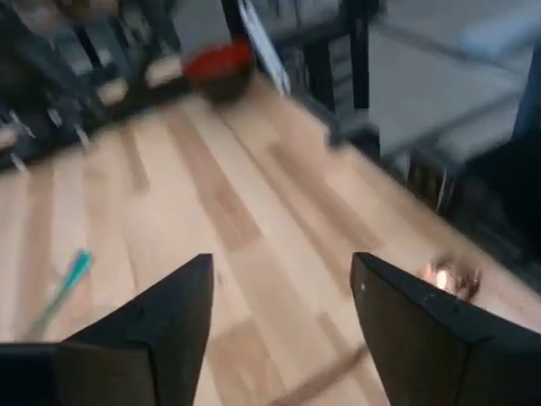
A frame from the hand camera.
Pixel column 395, row 88 appears at a camera distance of 79in.
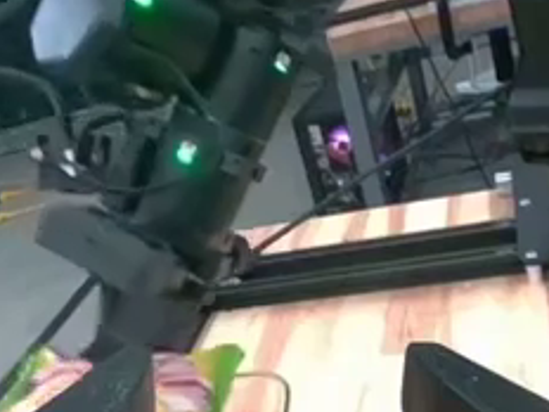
Pixel column 540, row 124 appears at a camera distance of 25in.
